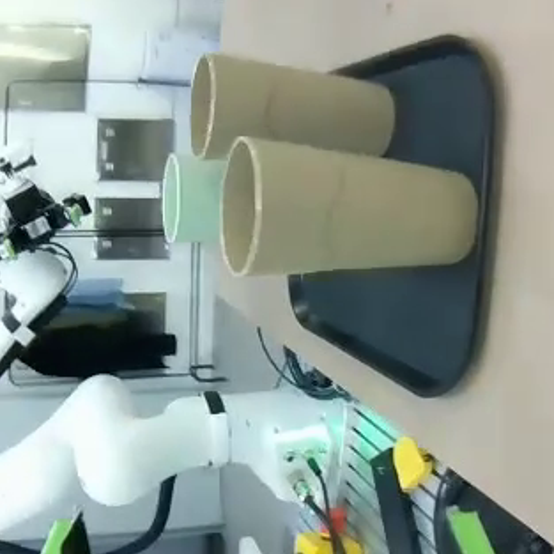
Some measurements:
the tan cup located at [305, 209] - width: 7cm
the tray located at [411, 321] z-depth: 50cm
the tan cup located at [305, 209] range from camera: 36cm
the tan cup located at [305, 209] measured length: 17cm
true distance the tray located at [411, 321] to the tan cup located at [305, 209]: 17cm
